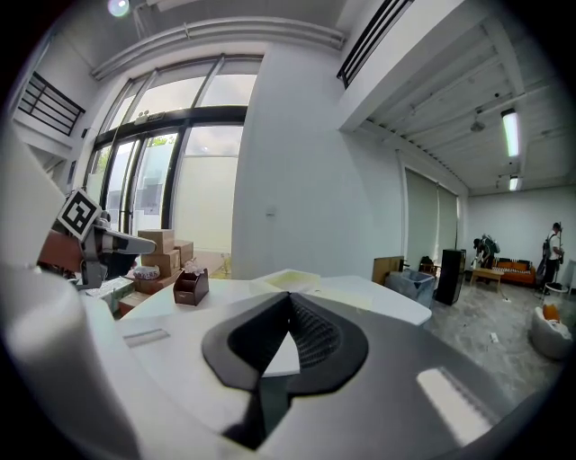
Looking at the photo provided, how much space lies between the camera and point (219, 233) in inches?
61.58

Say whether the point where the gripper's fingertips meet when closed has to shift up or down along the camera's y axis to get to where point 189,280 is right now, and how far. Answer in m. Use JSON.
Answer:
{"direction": "down", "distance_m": 0.176}

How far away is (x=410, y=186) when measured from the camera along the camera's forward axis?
1.972 m

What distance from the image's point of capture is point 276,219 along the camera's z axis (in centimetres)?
136.2

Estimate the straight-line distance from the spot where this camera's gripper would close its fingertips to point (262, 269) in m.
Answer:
1.313

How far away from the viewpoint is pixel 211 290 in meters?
0.588

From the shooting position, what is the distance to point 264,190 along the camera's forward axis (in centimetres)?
133.6

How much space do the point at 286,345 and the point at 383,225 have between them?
1871 millimetres

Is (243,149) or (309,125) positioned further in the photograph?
(309,125)

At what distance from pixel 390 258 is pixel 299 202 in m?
1.494

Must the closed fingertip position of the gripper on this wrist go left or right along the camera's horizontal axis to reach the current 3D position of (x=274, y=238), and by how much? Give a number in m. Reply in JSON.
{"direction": "left", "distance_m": 0.156}

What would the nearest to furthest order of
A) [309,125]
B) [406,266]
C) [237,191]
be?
1. [237,191]
2. [309,125]
3. [406,266]

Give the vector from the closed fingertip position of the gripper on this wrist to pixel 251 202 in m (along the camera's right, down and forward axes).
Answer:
(-0.378, -0.300, 1.207)

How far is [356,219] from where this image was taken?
5.055 feet

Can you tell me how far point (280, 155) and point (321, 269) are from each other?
4.369ft

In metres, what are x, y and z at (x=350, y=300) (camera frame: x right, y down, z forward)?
(0.280, 0.341, 0.557)

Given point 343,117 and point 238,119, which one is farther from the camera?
point 238,119

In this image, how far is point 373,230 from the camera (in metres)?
1.593

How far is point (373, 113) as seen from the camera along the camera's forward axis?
1343 millimetres

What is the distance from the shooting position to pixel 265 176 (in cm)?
133.6

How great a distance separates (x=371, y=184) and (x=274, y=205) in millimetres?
1292

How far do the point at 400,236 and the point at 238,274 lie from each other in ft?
7.393

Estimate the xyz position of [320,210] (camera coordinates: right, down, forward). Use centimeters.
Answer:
(33.2, -18.1, 144.9)

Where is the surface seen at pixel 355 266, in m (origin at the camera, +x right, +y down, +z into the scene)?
(0.808, 0.482, 1.545)

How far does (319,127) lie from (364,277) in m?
1.989

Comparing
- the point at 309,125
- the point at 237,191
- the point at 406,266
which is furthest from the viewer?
the point at 406,266

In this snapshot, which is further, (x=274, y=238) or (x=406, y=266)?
(x=406, y=266)
